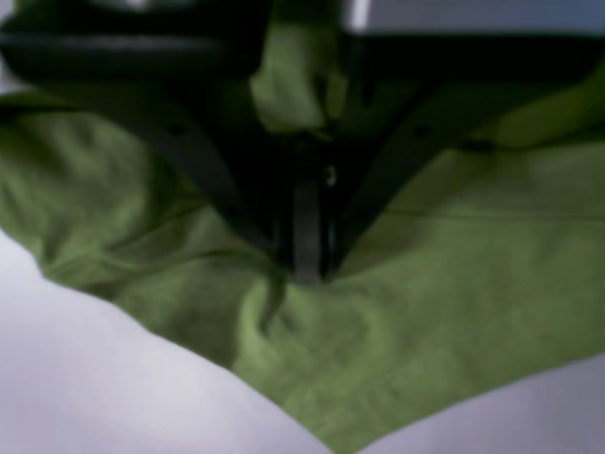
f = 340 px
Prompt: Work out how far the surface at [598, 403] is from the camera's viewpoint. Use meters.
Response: 0.113 meters

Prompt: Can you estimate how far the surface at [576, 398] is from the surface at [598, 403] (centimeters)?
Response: 0.7 centimeters

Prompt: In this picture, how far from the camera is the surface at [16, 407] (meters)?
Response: 0.129 meters

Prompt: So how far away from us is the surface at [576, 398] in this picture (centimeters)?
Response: 11.4 centimeters

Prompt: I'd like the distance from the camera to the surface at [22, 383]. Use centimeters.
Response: 12.8 centimeters

